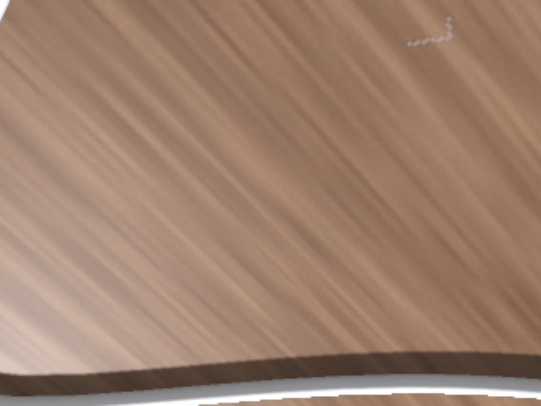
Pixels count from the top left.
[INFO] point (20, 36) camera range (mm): 173
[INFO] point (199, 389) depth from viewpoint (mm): 218
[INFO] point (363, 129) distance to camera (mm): 187
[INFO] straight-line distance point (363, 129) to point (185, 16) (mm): 42
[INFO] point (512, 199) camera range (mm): 197
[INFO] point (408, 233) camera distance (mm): 200
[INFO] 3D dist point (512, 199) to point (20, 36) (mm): 104
